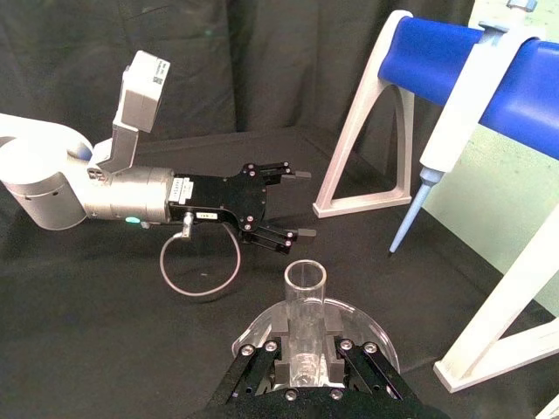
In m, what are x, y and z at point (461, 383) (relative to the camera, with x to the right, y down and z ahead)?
(0.165, 0.157, 0.309)

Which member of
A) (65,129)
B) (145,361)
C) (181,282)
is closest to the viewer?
(145,361)

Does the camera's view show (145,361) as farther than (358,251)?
No

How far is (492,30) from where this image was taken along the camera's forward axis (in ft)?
0.833

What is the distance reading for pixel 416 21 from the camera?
0.375 metres

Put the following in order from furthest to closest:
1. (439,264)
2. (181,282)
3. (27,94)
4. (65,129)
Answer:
(27,94)
(439,264)
(181,282)
(65,129)

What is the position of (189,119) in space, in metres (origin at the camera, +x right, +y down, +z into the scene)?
(-0.189, -0.194, 0.730)

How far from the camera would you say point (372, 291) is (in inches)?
16.26

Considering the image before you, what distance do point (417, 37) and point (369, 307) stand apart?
0.302 m

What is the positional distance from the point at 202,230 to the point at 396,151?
1.922 feet

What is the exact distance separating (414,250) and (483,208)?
0.424m

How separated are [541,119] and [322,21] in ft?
1.791

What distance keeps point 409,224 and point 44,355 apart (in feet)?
1.245

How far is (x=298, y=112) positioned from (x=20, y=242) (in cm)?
58.7

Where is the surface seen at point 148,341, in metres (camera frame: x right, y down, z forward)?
(-0.131, 0.131, 0.341)

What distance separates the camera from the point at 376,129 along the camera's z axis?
2.710 feet

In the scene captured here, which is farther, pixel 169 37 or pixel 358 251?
pixel 169 37

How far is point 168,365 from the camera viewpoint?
1.055 feet

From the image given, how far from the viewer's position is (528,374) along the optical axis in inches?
12.80

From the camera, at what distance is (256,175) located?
0.375 meters

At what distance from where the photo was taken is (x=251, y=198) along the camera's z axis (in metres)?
0.355

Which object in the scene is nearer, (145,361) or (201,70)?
(145,361)

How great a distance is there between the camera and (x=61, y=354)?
326 millimetres
